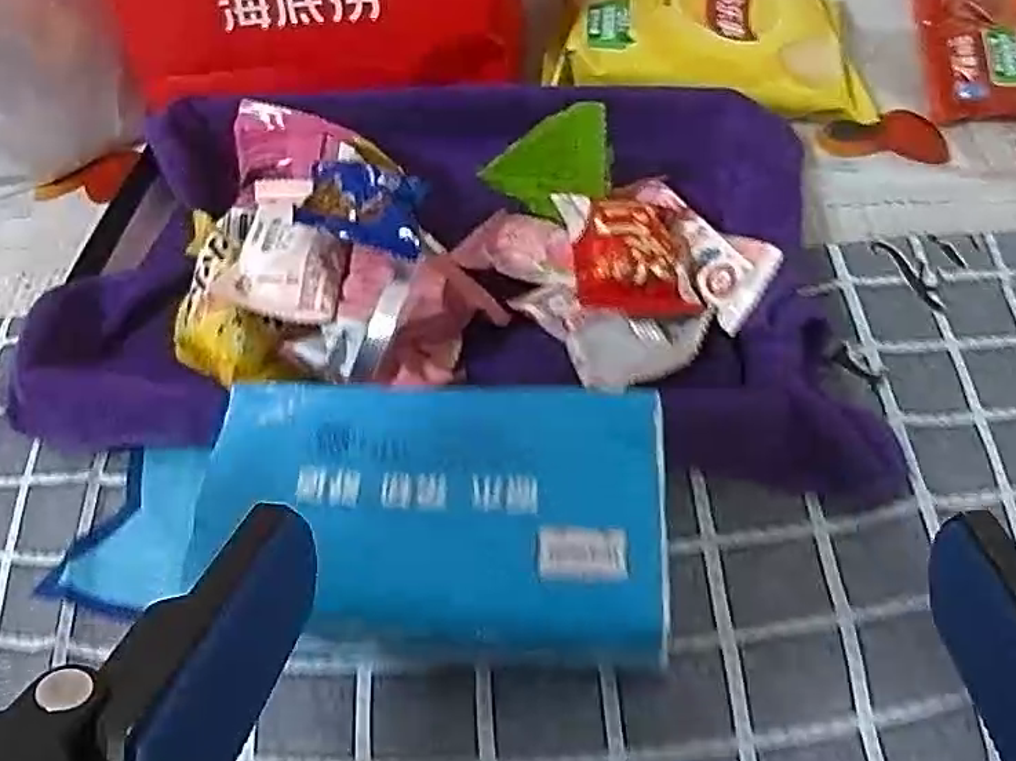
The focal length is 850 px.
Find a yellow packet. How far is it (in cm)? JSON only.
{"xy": [771, 42], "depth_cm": 47.8}
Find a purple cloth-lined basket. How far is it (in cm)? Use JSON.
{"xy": [97, 378], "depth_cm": 30.6}
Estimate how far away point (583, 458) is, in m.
0.26
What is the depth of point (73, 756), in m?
0.06
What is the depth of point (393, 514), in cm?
24.9
